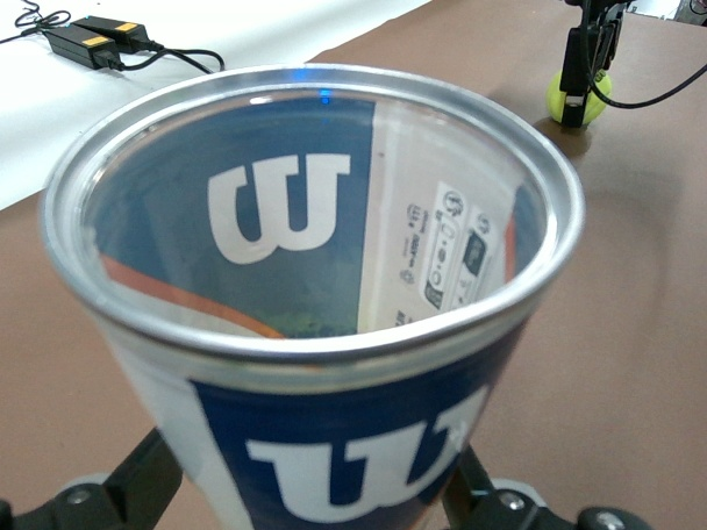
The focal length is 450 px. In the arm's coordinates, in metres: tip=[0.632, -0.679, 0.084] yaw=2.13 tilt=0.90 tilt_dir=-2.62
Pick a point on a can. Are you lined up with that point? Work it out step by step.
Can: pixel (311, 303)
Spot straight below the gripper: (312, 528)
Offset right in the image ≈ 0.000 m
Offset up in the image ≈ 0.027 m
Image right, in the arm's axes = (cos(yaw), sin(yaw)) = (cos(2.13), sin(2.13)) = (-0.531, 0.848)
Image up, in the arm's axes = (-sin(yaw), cos(yaw)) = (-0.848, -0.531)
Move = offset right × image right + offset up × image up = 0.000 × (-0.531, 0.848) + 0.027 × (-0.848, -0.531) = (-0.023, -0.014) m
New position = tip + move = (0.632, -0.679) + (-0.023, -0.014) = (0.609, -0.693) m
Length of the move = √((-0.023)² + (-0.014)²) = 0.027 m
Lined up (within 0.02 m)? 0.027 ≥ 0.02, so no
